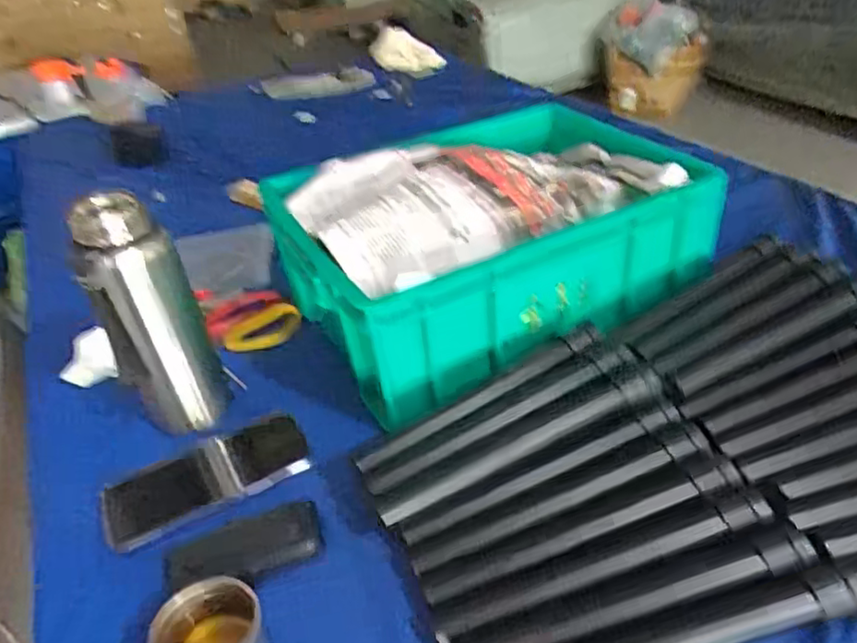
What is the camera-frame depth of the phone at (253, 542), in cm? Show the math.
Opposite edges: (163, 580), (321, 528)
True size parallel to the image plane ≈ 12.2 cm
Size in the image = sqrt((321 - 163)^2 + (580 - 528)^2) = 166 px
Focal length ≈ 630 px
Depth = focal length * true size / size in the image = 630 * 12.2 / 166 = 46.3 cm
